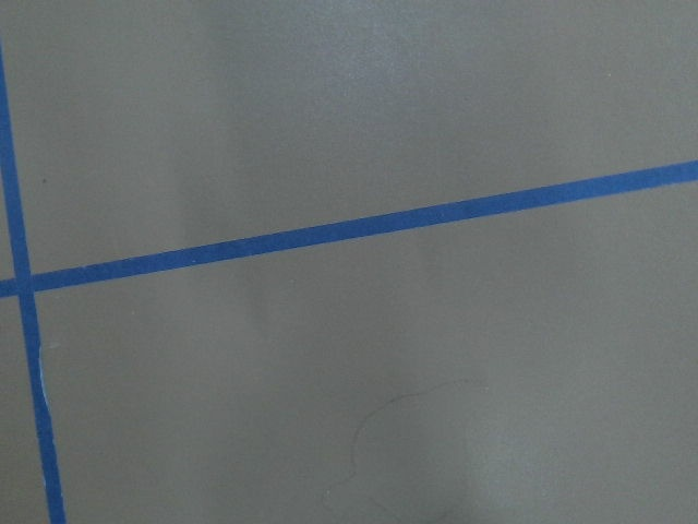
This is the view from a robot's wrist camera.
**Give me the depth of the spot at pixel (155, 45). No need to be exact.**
I'd estimate 0.29m.

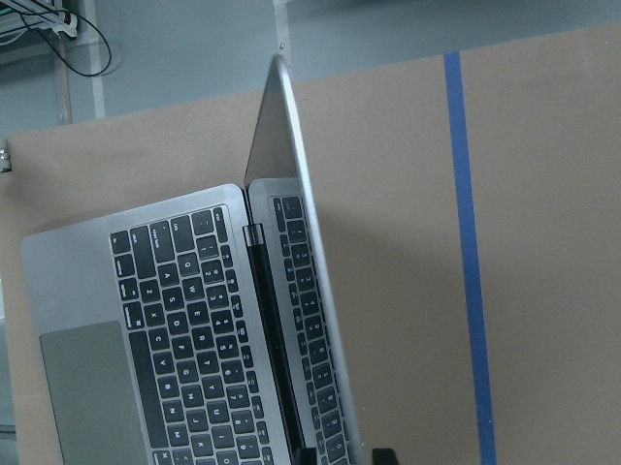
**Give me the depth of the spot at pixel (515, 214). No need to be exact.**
I'd estimate 0.29m.

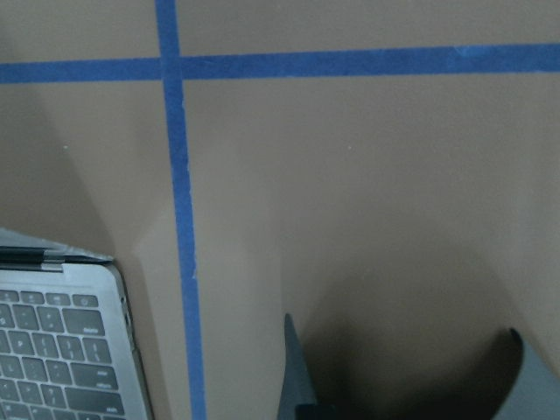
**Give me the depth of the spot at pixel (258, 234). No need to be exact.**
I'd estimate 0.20m.

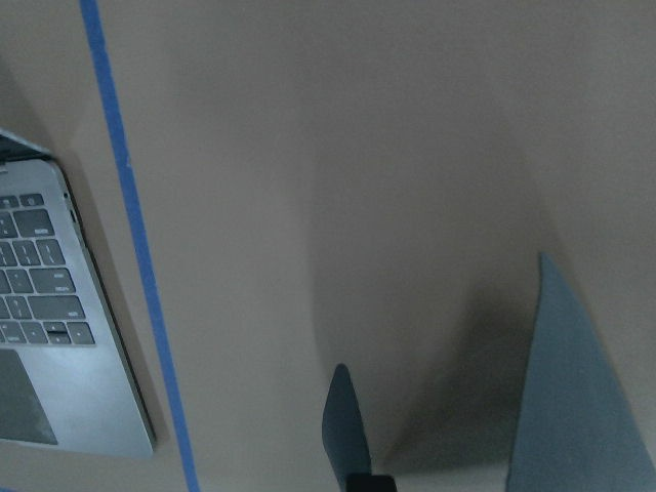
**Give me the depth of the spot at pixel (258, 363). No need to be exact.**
I'd estimate 0.29m.

